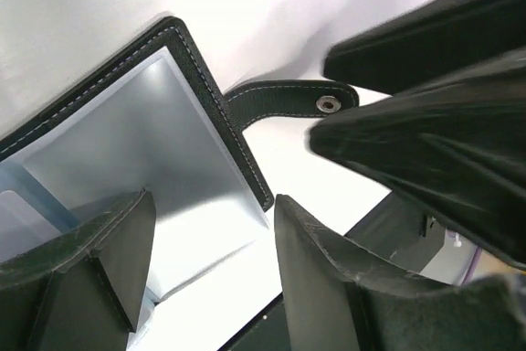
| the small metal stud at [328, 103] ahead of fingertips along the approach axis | 5 centimeters. |
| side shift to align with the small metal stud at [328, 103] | 5 centimeters right. |
